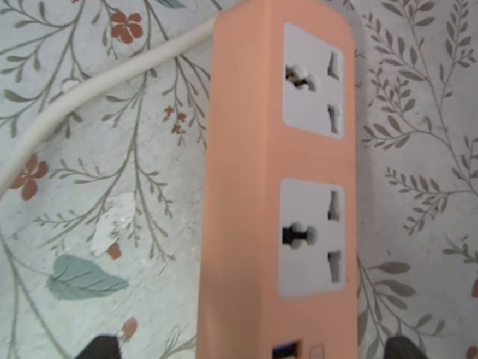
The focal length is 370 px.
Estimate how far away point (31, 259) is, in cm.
15.5
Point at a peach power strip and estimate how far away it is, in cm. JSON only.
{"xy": [275, 199], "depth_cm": 11.5}
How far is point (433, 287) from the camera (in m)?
0.159
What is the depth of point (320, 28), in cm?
13.9
